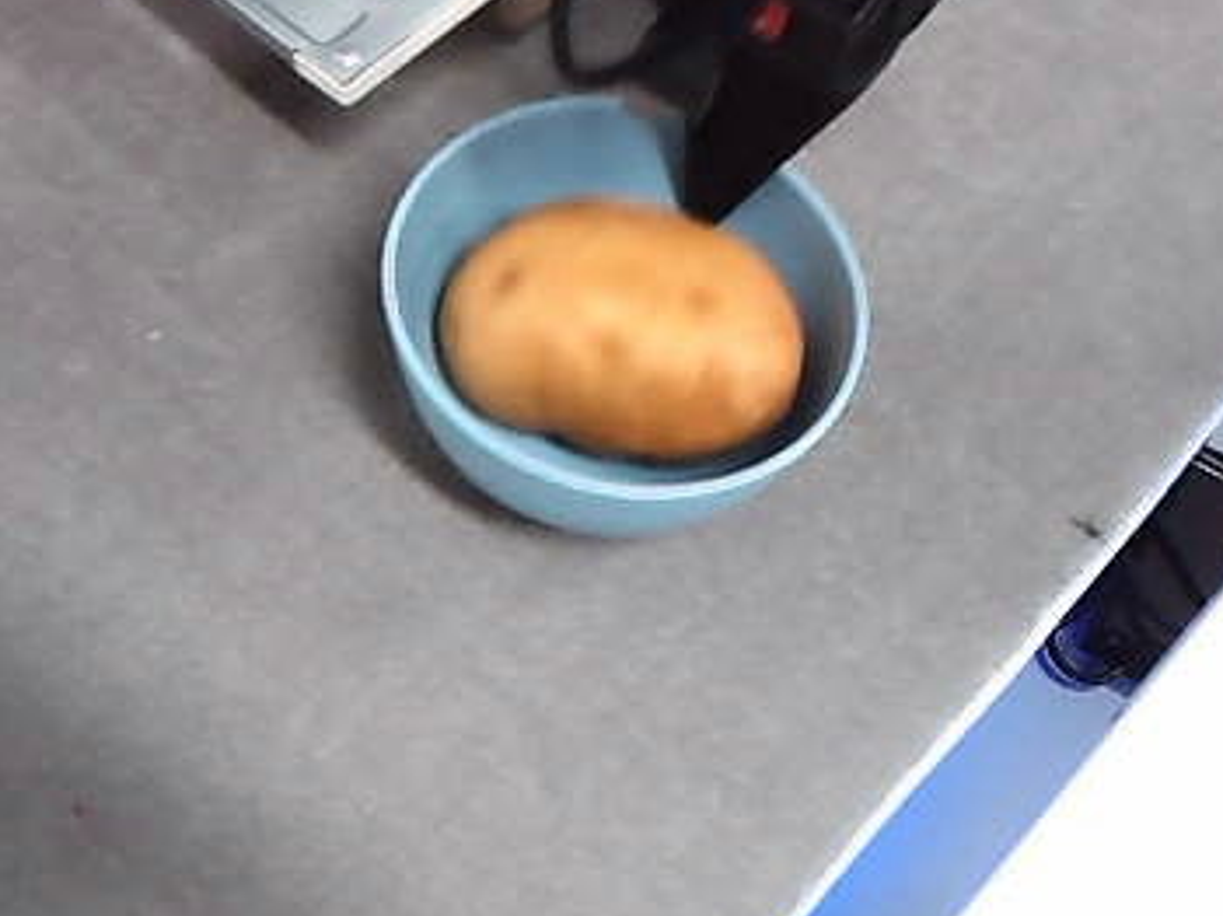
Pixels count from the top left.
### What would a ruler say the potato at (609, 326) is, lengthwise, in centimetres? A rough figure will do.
9 cm

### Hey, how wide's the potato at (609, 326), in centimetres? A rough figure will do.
6 cm

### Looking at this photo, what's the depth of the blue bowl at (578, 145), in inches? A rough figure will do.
16 in

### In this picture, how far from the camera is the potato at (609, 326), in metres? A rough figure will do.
0.39 m

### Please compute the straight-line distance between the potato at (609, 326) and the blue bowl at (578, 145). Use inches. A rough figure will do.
2 in

